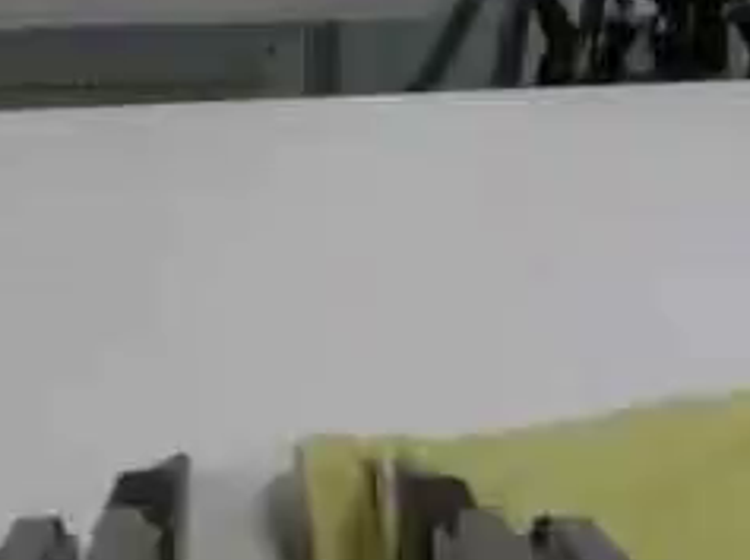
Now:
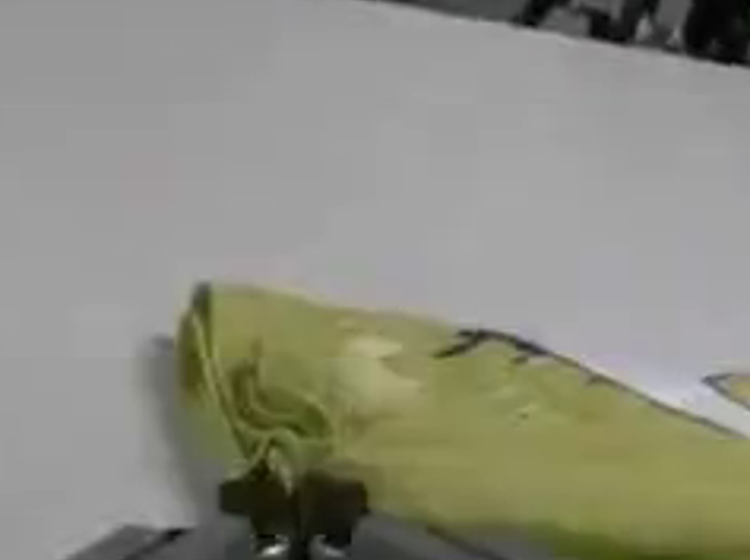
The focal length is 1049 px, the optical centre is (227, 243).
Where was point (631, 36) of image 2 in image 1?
[599, 32]
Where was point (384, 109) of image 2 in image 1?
[520, 299]
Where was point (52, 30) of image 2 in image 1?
[22, 283]
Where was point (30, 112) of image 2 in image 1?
[44, 485]
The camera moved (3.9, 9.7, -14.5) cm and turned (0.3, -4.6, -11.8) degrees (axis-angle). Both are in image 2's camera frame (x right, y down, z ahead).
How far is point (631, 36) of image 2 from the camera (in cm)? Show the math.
In image 1: (599, 32)
Lens distortion: small
With the camera's turn undone = (599, 32) rotated by (-0.3, 4.6, 11.8) degrees = (732, 123)
Shift in x = 732 - 631 = 101 px
Pixels from centre = 732 - 227 = 505 px
Depth = (focal length × move right - pixels from centre × move ahead) / shift = (1049 × 3.9 - 505 × (-14.5)) / 101 = (4091.1 - (-7322.5)) / 101 = 11413.6 / 101 = 113.0 cm
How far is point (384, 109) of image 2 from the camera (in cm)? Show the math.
In image 1: (520, 299)
Lens distortion: small
With the camera's turn undone = (520, 299) rotated by (-0.3, 4.6, 11.8) degrees = (594, 375)
Shift in y = 375 - 109 = 266 px
Pixels from centre = 375 - 243 = 132 px
Depth = (focal length × move down - pixels from centre × move ahead) / shift = (1049 × 9.7 - 132 × (-14.5)) / 266 = (10175.3 - (-1914)) / 266 = 12089.3 / 266 = 45.4 cm
